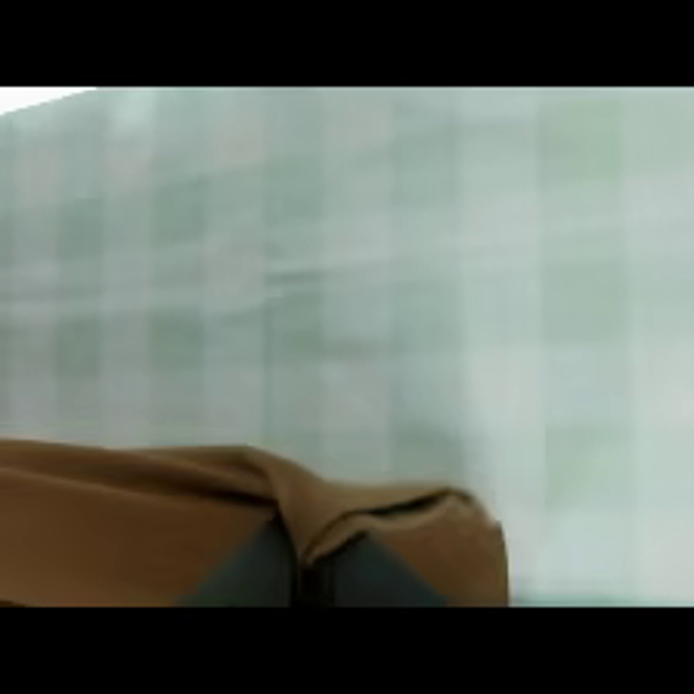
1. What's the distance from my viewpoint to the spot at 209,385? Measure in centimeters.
43.5 centimeters
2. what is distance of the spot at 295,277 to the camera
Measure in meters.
0.414 meters
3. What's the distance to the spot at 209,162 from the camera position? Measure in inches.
17.6 inches
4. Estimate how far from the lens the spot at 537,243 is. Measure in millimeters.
362 millimeters
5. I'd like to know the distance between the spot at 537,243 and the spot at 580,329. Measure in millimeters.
50 millimeters
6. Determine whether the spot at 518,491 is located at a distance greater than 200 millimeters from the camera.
yep
